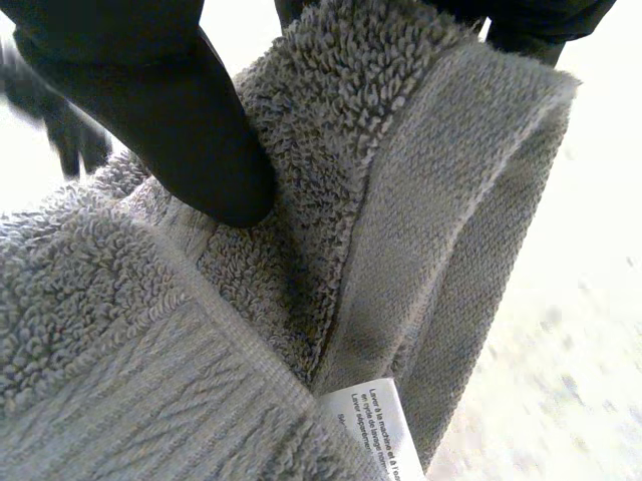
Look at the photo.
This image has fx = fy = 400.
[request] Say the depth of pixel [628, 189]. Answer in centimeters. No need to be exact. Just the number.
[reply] 53
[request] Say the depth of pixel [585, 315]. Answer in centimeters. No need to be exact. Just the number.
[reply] 50
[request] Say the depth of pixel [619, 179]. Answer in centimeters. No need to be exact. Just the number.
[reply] 54
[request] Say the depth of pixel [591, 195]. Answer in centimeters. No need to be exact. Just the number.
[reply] 54
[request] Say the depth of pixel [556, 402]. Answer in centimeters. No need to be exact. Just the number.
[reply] 48
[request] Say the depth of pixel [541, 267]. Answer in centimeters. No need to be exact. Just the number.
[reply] 54
